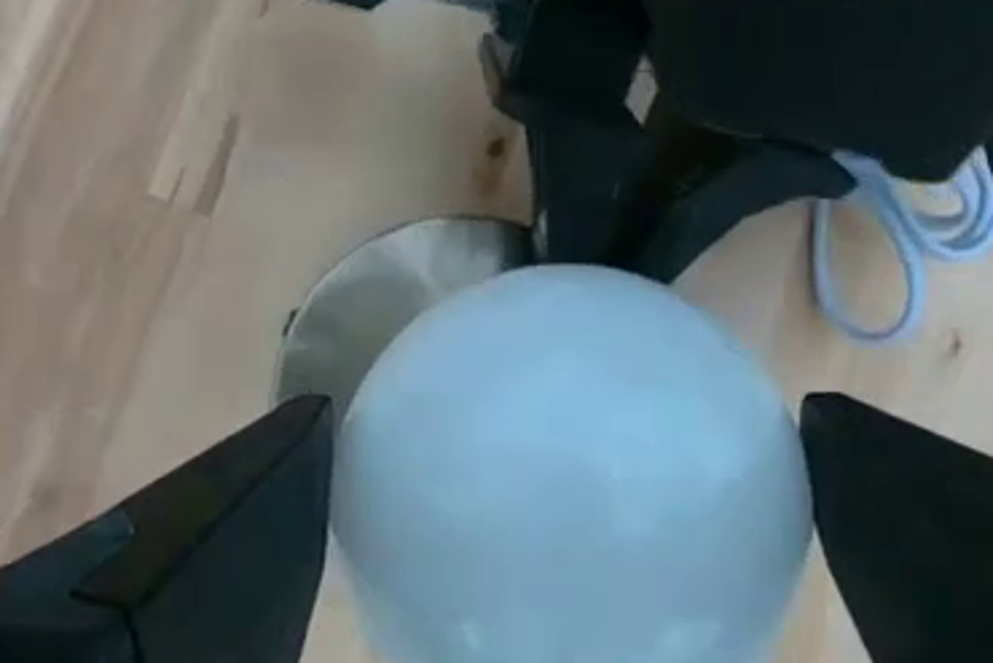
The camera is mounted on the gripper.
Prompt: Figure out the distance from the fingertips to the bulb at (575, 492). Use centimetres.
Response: approx. 2.1cm

